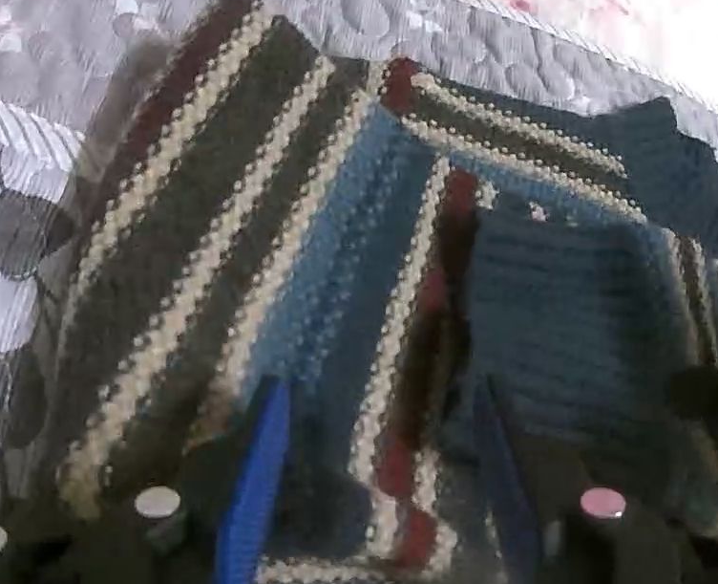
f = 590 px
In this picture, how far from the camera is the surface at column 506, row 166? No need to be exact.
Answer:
around 23 centimetres
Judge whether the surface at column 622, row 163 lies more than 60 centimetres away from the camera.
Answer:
no
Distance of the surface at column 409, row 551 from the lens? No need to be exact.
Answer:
around 16 centimetres
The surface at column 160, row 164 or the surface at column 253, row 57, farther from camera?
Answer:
the surface at column 253, row 57
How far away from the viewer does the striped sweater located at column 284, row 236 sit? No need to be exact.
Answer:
around 16 centimetres
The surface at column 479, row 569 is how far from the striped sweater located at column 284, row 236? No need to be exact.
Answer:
around 12 centimetres
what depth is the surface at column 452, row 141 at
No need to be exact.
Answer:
around 22 centimetres
